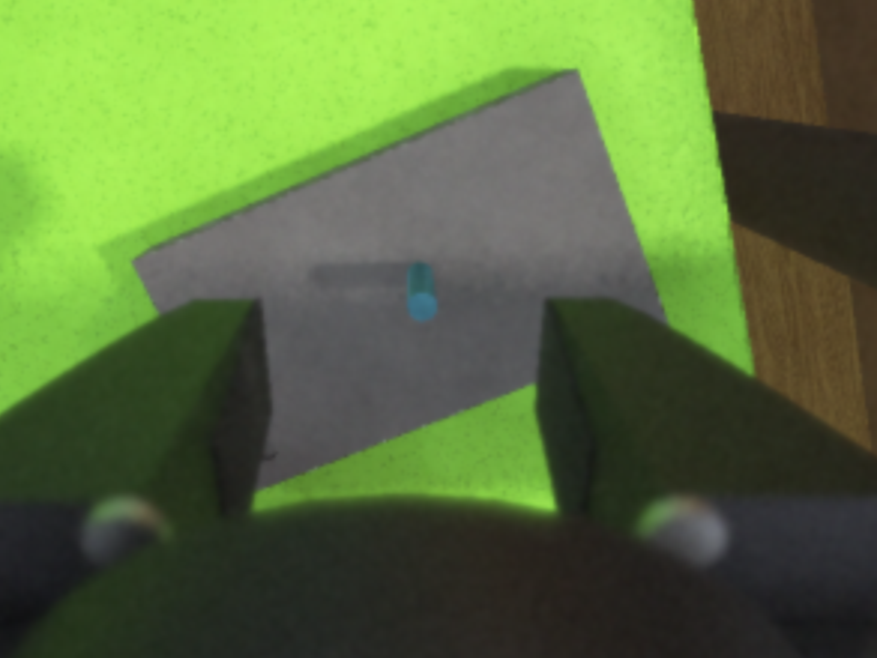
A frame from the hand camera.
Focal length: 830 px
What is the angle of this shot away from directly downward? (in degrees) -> 18 degrees
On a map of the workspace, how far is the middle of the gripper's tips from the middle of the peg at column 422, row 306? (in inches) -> 0.9 inches
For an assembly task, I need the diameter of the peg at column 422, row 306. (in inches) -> 0.3 inches
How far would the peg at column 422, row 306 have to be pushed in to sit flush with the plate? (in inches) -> 1.4 inches
